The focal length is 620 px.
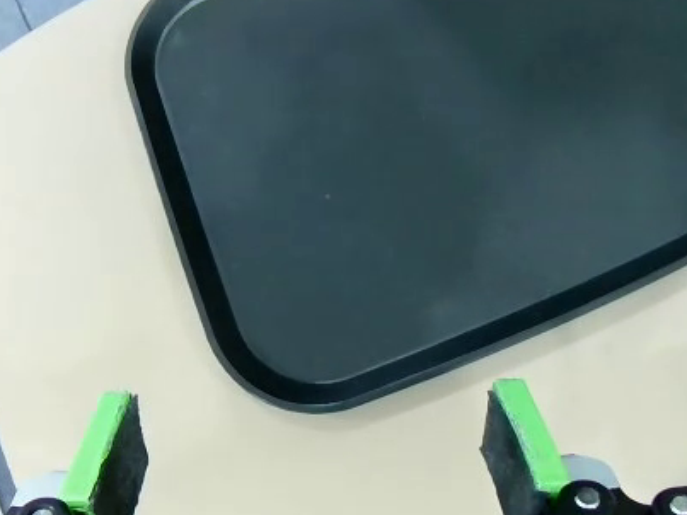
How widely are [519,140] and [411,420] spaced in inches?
6.08

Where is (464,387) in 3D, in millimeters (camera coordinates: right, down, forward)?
(61, 66, 305)

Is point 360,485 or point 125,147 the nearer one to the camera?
point 360,485

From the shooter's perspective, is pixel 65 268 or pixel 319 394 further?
pixel 65 268

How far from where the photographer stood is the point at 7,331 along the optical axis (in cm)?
34.1

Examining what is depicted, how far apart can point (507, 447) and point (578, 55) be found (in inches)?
10.25

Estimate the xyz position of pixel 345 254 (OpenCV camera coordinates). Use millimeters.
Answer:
(1, -1, 316)

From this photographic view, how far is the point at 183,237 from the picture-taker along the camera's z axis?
31.7 centimetres

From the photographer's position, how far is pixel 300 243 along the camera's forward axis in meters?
0.320

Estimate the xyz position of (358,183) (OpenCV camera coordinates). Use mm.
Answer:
(8, -38, 319)

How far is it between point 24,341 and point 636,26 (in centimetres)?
40.6

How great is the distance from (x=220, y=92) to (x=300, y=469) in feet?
0.692

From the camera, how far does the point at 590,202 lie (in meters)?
0.303

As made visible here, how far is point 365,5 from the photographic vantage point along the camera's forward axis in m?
0.331

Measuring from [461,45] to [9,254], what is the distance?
0.977ft

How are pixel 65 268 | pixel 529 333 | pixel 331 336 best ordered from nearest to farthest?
1. pixel 529 333
2. pixel 331 336
3. pixel 65 268

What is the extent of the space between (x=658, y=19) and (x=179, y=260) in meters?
0.308

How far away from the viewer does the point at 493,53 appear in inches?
12.53

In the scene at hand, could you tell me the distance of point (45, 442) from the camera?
12.97 inches

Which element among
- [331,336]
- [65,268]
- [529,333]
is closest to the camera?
[529,333]

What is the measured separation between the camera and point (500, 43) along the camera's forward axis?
1.044 ft

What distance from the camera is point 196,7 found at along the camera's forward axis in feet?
1.131

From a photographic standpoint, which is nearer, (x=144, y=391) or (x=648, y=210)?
(x=648, y=210)
